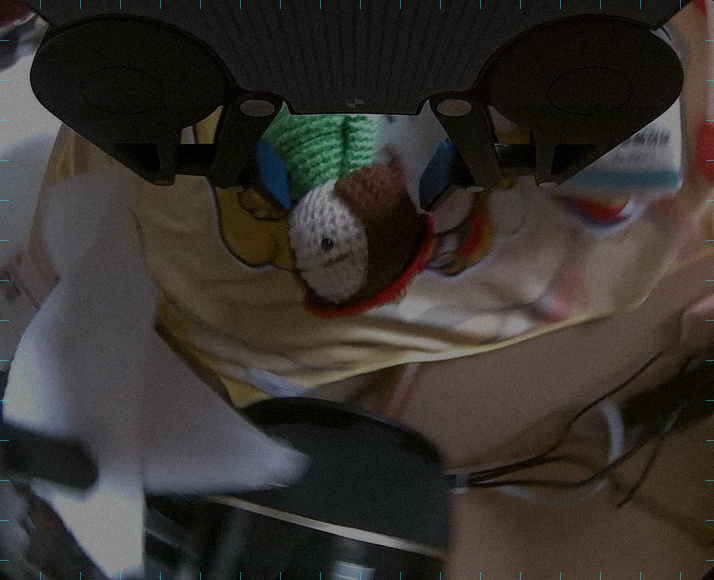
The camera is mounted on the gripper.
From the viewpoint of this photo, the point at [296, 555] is 141 mm away.
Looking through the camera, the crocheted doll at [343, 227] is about 137 mm away.
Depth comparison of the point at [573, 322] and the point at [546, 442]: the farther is the point at [546, 442].
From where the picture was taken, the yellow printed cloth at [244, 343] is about 282 mm away.
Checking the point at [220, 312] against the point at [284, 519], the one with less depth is the point at [284, 519].
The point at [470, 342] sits 225 mm from the camera.
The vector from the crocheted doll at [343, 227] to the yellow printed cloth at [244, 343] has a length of 187 mm.
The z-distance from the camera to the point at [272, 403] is 234 mm.
